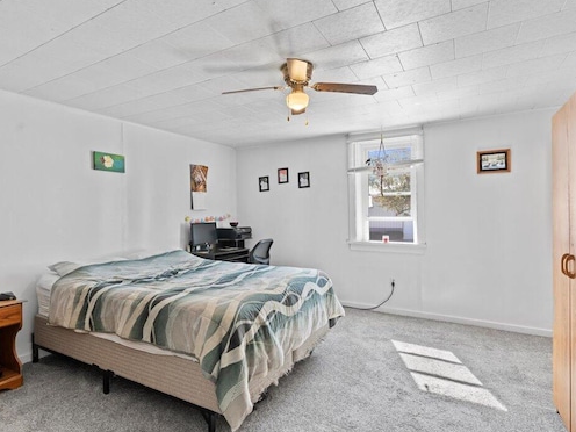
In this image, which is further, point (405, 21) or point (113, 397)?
point (113, 397)

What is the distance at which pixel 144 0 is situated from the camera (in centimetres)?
164

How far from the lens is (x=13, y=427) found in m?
2.02

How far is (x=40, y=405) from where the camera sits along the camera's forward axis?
226cm

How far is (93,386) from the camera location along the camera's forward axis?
2.56m

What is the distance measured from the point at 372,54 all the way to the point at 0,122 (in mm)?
3057

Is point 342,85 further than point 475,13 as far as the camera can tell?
Yes

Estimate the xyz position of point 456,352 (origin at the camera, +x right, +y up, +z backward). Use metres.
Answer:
(1.55, -1.27, -3.36)

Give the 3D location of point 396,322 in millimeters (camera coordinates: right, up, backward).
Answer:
(1273, -1265, -4241)

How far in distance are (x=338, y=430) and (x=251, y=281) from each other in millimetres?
1209

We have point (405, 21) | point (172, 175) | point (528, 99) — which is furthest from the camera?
point (172, 175)

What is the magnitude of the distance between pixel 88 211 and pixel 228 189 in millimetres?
2405

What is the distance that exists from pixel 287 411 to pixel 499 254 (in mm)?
3071

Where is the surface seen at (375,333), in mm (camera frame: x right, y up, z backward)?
(927, -1270, -3818)

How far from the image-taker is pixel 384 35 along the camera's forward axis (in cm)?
211

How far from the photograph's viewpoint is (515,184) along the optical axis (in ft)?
13.1

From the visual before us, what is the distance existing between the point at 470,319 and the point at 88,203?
446 cm

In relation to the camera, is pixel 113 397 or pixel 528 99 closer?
pixel 113 397

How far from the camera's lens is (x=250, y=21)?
1.86 m

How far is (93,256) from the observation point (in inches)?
136

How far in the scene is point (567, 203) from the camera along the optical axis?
80.0 inches

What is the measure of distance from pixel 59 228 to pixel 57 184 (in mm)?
428

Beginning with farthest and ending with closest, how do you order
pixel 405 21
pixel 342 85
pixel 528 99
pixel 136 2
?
1. pixel 528 99
2. pixel 342 85
3. pixel 405 21
4. pixel 136 2
